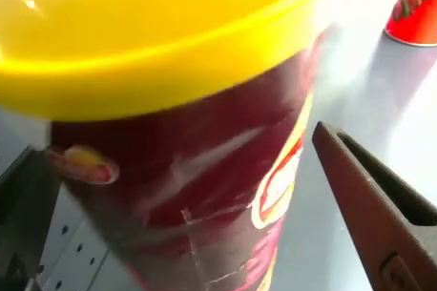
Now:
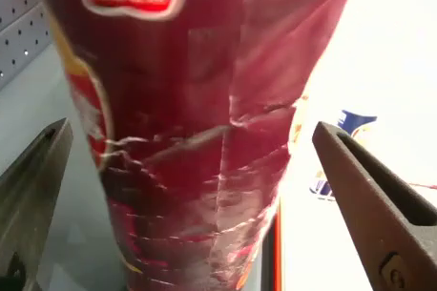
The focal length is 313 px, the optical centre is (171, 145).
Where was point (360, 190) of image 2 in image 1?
on the gripper
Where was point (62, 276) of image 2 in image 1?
out of view
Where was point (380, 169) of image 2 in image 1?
on the gripper
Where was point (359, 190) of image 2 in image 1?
on the gripper
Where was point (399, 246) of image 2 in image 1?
on the gripper
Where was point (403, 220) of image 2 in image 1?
on the gripper
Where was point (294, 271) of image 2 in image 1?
out of view
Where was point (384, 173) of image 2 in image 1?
on the gripper
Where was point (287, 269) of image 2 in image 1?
out of view
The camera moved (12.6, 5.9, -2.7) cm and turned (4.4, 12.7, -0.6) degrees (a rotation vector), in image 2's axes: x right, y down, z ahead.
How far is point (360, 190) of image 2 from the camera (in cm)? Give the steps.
Match in image 1: it moves with the camera, so can't triangulate
Estimated depth ≈ 9.2 cm
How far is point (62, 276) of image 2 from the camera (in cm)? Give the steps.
Match in image 1: out of view, so can't triangulate
Estimated depth ≈ 20.1 cm
